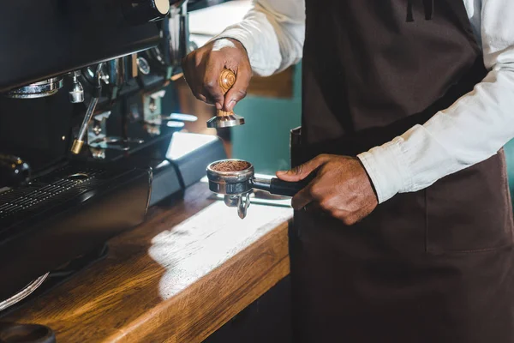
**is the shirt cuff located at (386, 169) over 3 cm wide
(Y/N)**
Y.

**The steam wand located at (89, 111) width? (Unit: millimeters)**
It's about 13 mm across.

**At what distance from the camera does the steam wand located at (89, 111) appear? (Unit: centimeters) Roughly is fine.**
I'd estimate 177 cm.

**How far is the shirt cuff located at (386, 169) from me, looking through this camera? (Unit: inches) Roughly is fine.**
The camera is 64 in from the shirt cuff located at (386, 169).

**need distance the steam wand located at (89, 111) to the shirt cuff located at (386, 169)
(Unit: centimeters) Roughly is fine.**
Just about 49 cm.

